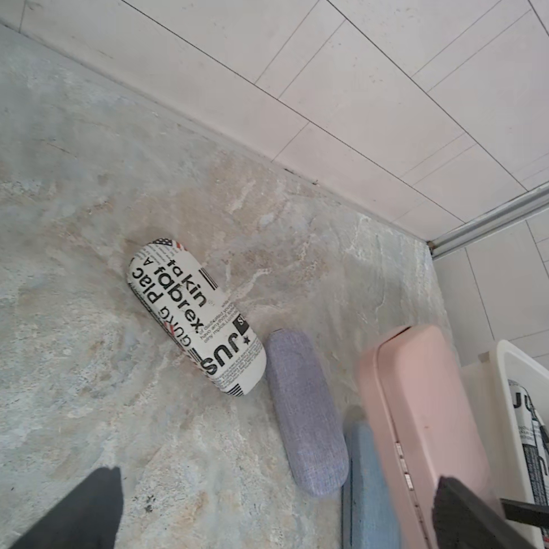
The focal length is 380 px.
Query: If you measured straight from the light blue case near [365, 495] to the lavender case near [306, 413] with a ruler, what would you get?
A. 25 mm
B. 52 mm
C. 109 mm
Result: C
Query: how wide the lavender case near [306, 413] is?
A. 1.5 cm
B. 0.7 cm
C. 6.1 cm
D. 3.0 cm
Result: C
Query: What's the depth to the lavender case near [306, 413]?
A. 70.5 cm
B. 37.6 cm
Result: B
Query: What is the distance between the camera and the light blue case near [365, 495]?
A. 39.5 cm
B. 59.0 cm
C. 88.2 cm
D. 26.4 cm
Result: A
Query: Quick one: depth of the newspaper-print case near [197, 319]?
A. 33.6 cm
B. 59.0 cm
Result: A
